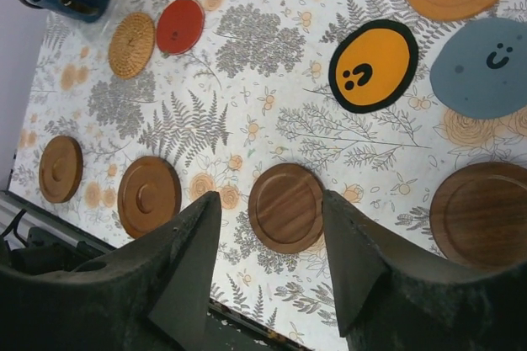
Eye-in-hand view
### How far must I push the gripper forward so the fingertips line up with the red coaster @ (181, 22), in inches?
14.2in

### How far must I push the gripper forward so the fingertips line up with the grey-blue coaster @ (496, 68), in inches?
6.2in

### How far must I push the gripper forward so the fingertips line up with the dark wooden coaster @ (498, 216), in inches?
2.2in

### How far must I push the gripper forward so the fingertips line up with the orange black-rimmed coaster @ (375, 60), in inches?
8.0in

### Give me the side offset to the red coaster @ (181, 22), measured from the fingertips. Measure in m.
0.122m left

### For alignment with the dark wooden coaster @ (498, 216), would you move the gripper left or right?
Right

